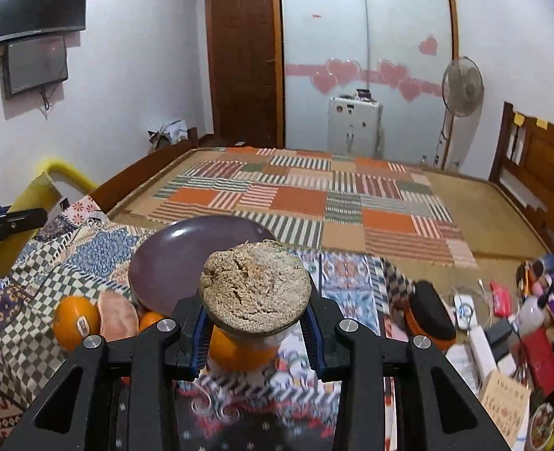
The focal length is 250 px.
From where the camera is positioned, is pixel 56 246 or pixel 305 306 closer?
pixel 305 306

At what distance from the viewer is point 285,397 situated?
0.180 m

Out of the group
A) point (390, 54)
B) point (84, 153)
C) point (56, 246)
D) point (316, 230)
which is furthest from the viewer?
point (390, 54)

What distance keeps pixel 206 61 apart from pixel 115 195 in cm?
229.6

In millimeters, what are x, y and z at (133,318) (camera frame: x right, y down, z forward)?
(-141, 94, 208)

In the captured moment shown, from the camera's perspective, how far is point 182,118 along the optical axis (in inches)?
87.45

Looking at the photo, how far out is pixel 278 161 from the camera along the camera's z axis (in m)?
1.167

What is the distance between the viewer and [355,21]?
140.1 centimetres

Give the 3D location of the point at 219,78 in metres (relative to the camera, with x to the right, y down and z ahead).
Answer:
(-0.611, -1.644, 2.405)

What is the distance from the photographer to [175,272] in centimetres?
29.5

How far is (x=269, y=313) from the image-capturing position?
0.085 meters

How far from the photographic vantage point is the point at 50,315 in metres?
0.211

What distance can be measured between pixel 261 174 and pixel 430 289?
817 millimetres

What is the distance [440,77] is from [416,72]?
0.751 feet

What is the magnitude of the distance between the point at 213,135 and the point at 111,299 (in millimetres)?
2924

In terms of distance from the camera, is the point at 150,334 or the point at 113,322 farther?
the point at 113,322

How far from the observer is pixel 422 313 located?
1.121 feet

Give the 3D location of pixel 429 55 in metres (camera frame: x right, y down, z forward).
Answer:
(1.276, -1.341, 1.387)

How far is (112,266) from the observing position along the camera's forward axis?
307 millimetres

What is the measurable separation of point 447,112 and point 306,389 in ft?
6.578

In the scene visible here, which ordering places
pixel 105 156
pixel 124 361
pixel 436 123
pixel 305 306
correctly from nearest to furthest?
pixel 124 361, pixel 305 306, pixel 105 156, pixel 436 123

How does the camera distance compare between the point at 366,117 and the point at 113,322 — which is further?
the point at 366,117

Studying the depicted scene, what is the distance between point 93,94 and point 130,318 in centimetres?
162.2
